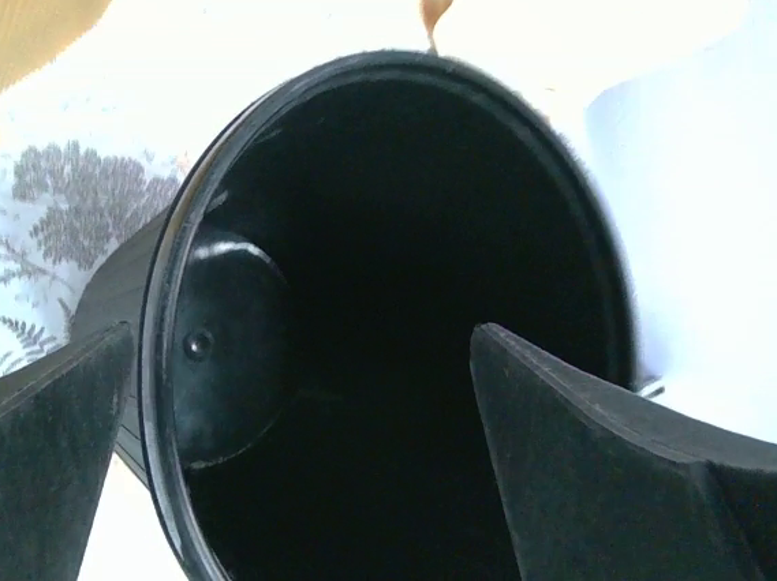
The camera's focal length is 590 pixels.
Along the line the hand is pointing, how far ahead of the fingertips does the container at (x=415, y=269) lie? Roughly is fine.

0.15 metres ahead.

Quick one: lateral offset from the jaws to the container at (x=415, y=269)? Roughly is fine.

About 0.07 metres right, I think.

